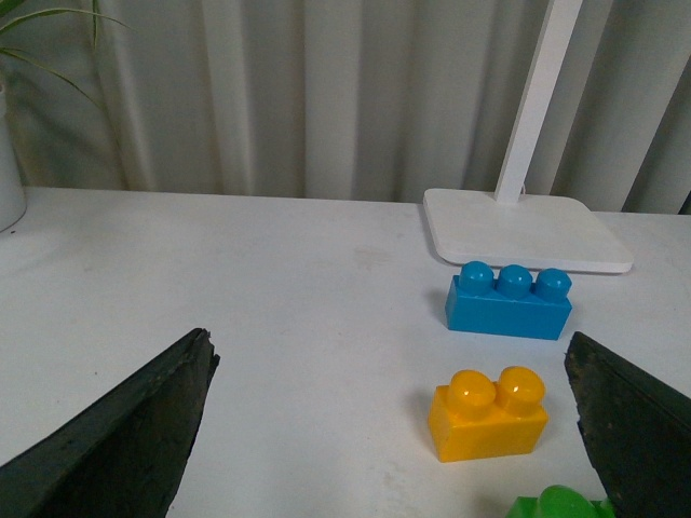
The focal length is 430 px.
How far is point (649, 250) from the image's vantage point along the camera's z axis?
20.50 inches

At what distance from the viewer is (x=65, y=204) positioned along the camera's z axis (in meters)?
0.547

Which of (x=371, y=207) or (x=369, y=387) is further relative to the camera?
(x=371, y=207)

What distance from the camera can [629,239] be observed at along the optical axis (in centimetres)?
54.7

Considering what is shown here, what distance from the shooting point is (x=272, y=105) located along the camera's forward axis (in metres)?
0.593

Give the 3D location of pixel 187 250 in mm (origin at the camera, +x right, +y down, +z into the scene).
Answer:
(-172, -16, 469)

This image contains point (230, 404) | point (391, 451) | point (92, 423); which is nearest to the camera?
point (92, 423)

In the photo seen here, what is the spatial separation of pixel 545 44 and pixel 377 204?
0.266m

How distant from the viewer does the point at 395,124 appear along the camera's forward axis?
2.023ft

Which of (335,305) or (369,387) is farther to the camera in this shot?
(335,305)

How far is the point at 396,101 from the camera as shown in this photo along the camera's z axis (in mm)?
599

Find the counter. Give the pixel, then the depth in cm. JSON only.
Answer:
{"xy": [271, 303], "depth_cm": 40.0}

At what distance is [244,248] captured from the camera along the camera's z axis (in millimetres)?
478

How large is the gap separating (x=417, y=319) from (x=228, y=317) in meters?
0.168

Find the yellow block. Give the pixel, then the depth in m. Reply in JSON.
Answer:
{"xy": [488, 414], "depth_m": 0.254}

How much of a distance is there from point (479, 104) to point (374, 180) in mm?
181

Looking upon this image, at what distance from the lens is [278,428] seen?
287 mm

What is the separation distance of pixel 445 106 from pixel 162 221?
15.67 inches

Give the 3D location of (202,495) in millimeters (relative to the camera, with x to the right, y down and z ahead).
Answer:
(-82, 133, 247)
